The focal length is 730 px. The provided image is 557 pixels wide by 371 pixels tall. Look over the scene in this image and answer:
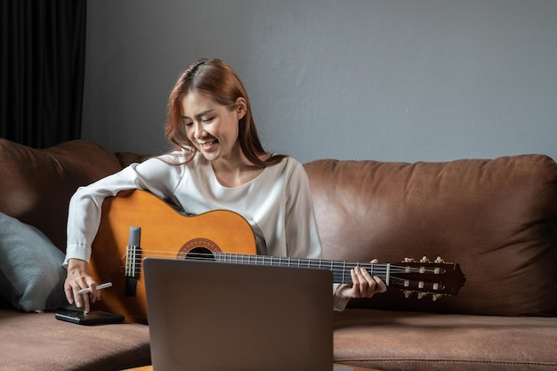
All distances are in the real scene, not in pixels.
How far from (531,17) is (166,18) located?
144 centimetres

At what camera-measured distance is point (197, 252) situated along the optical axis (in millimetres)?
1938

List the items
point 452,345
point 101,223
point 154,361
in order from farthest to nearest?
point 101,223 > point 452,345 > point 154,361

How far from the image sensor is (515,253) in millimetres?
2199

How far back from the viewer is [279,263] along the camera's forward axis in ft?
5.99

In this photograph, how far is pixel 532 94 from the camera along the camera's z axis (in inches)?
102

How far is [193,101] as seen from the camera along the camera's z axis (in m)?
2.00

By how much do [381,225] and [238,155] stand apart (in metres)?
0.52

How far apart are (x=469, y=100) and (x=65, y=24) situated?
1634 millimetres

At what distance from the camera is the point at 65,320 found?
181 centimetres

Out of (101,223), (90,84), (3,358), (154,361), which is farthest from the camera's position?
(90,84)

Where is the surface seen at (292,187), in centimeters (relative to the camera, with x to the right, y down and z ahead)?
(4, 1, 210)

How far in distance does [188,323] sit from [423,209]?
50.2 inches

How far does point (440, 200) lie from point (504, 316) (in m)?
0.40

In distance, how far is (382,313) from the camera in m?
2.21

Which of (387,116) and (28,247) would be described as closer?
(28,247)

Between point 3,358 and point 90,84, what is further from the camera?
point 90,84

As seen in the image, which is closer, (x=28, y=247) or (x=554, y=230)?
(x=28, y=247)

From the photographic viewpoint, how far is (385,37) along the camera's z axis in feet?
9.04

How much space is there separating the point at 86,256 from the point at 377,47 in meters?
1.40

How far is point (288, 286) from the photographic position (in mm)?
1118

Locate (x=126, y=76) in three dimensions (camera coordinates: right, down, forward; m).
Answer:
(-0.64, -0.46, 3.08)

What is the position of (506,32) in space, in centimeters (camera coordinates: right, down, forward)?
(82, -55, 262)
